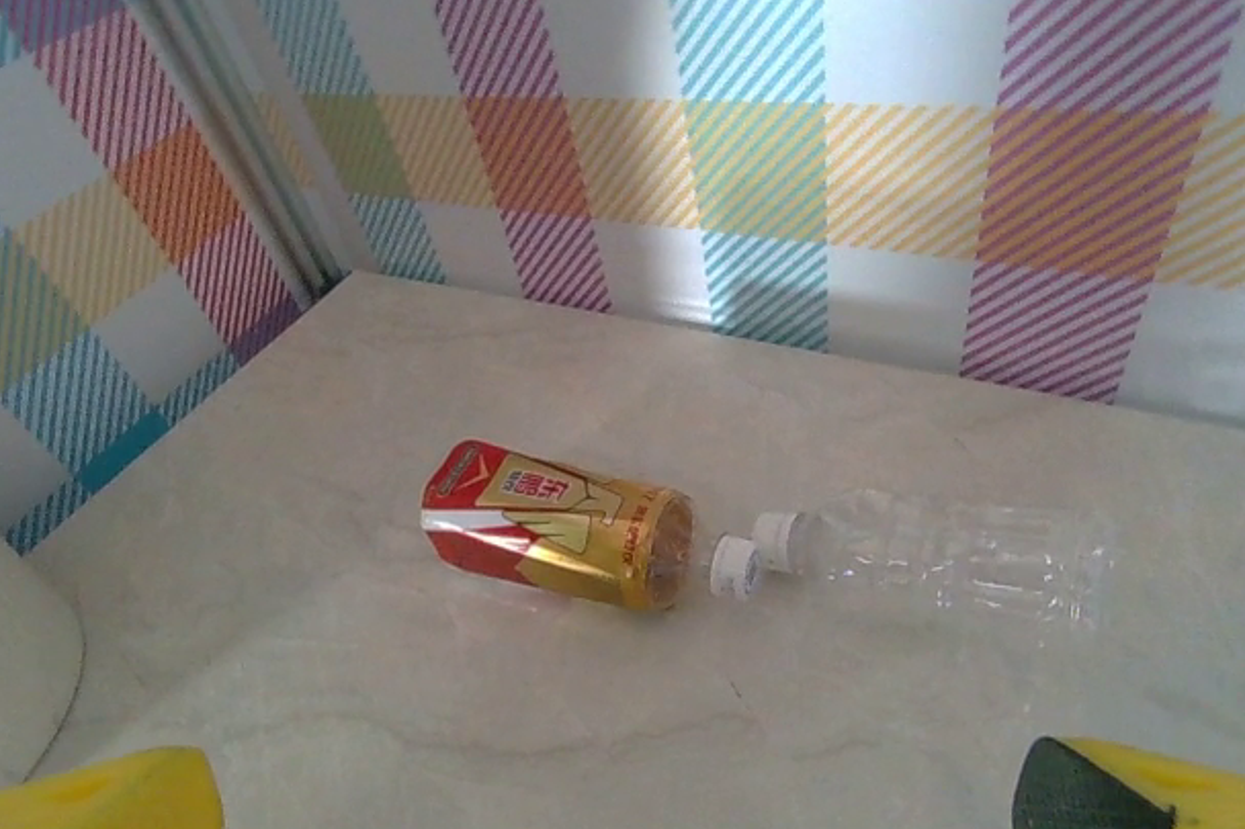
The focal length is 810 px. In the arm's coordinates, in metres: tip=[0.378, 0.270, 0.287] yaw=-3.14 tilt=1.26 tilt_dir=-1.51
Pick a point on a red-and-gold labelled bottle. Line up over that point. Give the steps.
Red-and-gold labelled bottle: pixel (553, 527)
Where the gripper would land: below the image
Error right in the image: about -0.068 m
Error up in the image: about 0.234 m
Image right, in the arm's axes = (cos(yaw), sin(yaw)) = (cos(-3.14), sin(-3.14)) = (-1.000, -0.002)
Image up, in the arm's axes = (-sin(yaw), cos(yaw)) = (0.002, -1.000)
Move = error right * image right + error up * image up = -0.068 * (-1.000, -0.002) + 0.234 * (0.002, -1.000) = (0.068, -0.234) m
Target = tip + move = (0.378, 0.270) + (0.068, -0.234) = (0.446, 0.036) m
Distance to move = sqrt(0.068^2 + (-0.234)^2) = 0.244 m
Lined up before the move (within 0.02 m)? 0.244 >= 0.02, so no
